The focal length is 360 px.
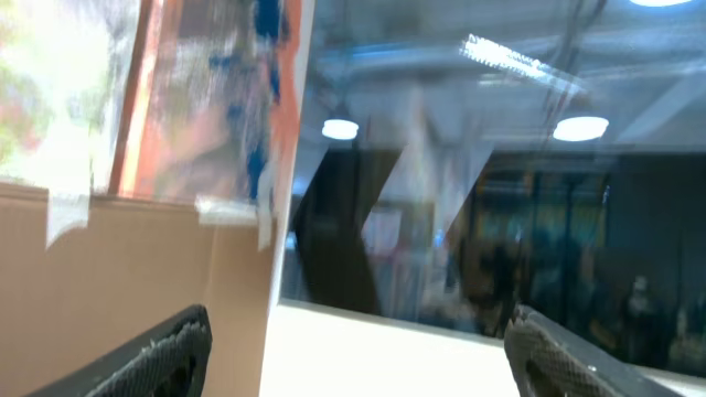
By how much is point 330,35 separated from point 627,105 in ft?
2.370

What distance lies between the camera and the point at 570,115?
0.751m

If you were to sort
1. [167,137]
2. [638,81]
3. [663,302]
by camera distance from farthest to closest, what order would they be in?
[638,81], [663,302], [167,137]

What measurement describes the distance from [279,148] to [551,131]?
0.630 meters

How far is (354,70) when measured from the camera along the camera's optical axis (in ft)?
3.101

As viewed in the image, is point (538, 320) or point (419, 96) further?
point (419, 96)

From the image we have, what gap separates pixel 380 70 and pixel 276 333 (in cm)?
72.9

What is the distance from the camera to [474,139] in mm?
814

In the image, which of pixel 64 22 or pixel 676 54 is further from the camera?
pixel 676 54

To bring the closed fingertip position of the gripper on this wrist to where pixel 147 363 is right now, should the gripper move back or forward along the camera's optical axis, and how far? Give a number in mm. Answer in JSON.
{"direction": "back", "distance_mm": 23}

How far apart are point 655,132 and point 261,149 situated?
82.5 centimetres

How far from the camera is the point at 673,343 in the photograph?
25.37 inches

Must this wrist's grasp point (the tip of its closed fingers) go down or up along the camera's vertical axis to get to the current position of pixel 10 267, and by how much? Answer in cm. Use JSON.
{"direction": "down", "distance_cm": 4.9}

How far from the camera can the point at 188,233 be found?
658 millimetres

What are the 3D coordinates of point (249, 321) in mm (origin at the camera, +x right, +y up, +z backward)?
(-251, -291, -848)

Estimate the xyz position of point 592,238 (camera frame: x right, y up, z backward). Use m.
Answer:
(0.473, -0.079, -0.708)

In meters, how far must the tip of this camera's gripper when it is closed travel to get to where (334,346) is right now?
0.827

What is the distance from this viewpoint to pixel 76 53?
19.33 inches

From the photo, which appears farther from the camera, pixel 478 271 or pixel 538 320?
pixel 478 271

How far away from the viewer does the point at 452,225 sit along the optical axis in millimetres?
809

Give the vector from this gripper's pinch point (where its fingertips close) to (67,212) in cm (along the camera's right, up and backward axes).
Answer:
(-38.8, 1.6, -38.4)

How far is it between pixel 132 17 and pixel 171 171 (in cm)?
24.9

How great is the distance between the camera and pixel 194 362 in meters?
0.093

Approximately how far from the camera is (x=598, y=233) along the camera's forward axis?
2.318 feet

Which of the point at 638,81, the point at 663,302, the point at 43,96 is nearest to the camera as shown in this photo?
the point at 43,96

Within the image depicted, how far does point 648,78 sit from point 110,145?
0.981 m

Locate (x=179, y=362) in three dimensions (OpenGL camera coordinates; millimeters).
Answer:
(-42, -39, -85)
